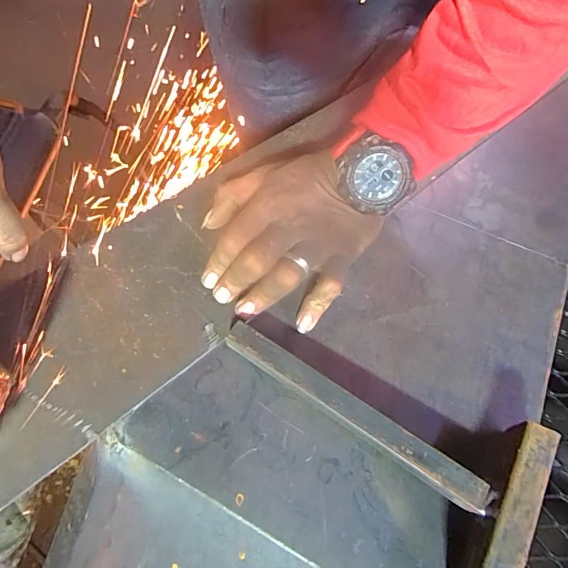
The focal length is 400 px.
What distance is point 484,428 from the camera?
25.0 centimetres

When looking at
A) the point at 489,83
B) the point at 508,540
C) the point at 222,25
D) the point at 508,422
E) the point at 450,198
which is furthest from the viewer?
the point at 222,25

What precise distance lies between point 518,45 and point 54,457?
0.341 metres

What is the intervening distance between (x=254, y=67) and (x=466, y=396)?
41.8 centimetres

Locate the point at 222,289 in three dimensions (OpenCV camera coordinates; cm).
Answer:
(-4.3, 0.4, 28.0)

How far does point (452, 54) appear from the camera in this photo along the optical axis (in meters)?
0.226

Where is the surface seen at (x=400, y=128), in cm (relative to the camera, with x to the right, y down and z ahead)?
(7.5, -10.1, 25.9)

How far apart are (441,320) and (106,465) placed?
242mm

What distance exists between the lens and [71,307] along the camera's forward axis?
28.1cm

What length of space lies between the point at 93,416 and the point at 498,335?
0.907 ft

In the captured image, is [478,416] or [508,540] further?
[478,416]

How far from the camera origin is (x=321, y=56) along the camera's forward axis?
1.581ft

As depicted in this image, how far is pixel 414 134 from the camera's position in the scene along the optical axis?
25.8 centimetres

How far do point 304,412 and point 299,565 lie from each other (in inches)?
3.13

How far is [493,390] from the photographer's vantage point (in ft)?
0.872

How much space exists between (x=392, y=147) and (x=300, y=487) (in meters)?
0.220

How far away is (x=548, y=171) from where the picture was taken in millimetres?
372

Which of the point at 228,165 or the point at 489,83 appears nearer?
the point at 489,83

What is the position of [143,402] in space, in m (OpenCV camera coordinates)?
(-0.088, 0.075, 0.251)

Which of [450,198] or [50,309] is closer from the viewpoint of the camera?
[50,309]

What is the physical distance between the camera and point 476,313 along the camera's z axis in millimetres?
295

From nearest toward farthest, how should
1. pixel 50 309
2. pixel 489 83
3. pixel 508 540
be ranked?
pixel 508 540 < pixel 489 83 < pixel 50 309

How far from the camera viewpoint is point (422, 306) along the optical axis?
293mm
